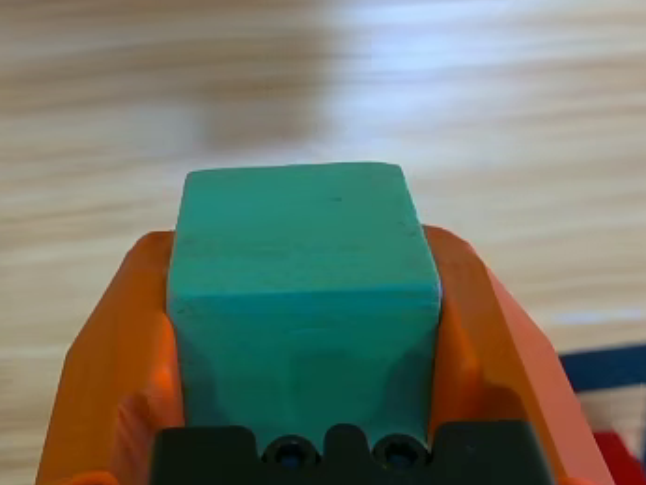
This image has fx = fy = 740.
The spot at x=620, y=390: how much farther than the spot at x=267, y=138, in inches? A rough figure will do. Format: JSON
Answer: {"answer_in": 3}
How far into the scene is the green cube at x=299, y=295, counting from the camera, in inches? A rough figure will do. Format: JSON
Answer: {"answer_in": 4}
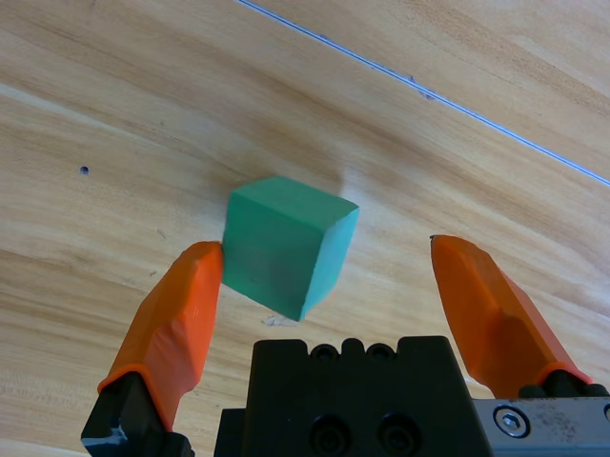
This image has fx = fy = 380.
The spot at x=307, y=165: how much farther than the spot at x=523, y=320, in inches? A rough figure will do. Format: JSON
Answer: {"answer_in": 3}
How far into the scene is the spot at x=263, y=31, counting from the camera, in inches? A rough figure will do. Format: JSON
Answer: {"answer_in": 6}
